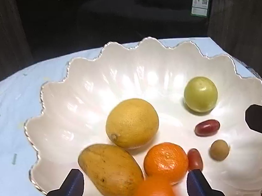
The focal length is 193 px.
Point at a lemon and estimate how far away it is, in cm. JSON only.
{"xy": [132, 123], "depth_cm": 19.2}
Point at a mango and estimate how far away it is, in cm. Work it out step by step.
Pixel: (110, 172)
Edge pixels: (94, 185), (131, 156)
Size in the image = √((131 − 94)² + (185 − 156)²) = 47 px
Physical size ≈ 4.5 cm
Depth = focal length × physical size / size in the image = 193 × 4.5 / 47 = 18.5 cm
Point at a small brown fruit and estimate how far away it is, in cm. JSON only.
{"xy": [220, 150], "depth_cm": 20.1}
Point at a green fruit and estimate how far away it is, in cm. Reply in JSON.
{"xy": [200, 94], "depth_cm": 23.6}
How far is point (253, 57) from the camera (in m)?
0.486
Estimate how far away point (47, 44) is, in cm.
57.1
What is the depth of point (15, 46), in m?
0.551
